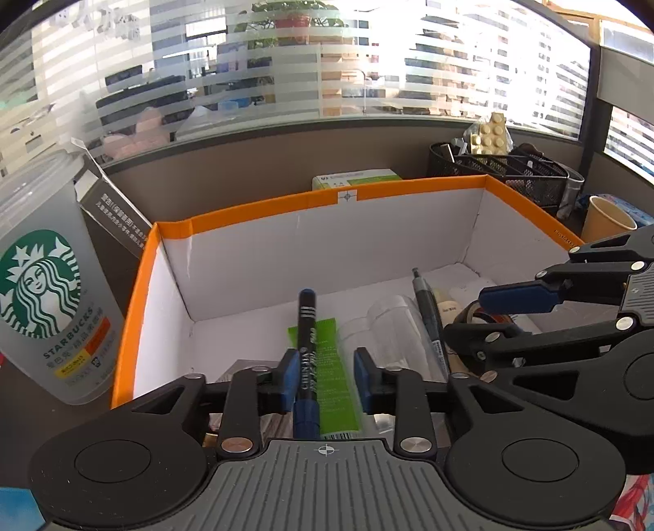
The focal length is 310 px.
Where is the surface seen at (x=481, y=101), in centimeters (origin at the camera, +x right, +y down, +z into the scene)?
(20.1, -22.0, 32.3)

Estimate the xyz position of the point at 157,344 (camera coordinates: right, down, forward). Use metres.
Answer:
(-0.097, 0.044, 0.150)

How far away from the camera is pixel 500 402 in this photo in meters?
0.07

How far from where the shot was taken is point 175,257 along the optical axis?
0.20m

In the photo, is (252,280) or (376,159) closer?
(252,280)

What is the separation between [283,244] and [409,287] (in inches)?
5.10

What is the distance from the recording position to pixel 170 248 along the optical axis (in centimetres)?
19.9

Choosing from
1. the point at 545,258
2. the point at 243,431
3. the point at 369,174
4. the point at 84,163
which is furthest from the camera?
the point at 369,174

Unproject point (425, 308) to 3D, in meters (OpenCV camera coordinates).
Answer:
(0.064, 0.028, 0.191)

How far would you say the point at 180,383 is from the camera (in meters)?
0.08

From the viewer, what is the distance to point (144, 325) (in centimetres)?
13.7

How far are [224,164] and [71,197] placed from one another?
0.539 ft

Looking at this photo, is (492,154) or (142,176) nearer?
(142,176)

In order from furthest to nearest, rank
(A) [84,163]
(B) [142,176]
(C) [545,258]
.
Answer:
(B) [142,176]
(C) [545,258]
(A) [84,163]

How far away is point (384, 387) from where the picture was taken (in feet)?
0.31

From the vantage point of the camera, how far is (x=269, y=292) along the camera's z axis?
25.5 cm

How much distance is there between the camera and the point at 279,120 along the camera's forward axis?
0.29m

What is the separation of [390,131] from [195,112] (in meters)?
0.21

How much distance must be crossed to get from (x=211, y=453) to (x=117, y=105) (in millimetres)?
317

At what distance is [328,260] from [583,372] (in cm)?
20.7

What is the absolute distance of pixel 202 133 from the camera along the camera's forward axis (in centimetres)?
26.9

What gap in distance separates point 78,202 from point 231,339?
0.17 m

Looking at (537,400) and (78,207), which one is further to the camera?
(78,207)
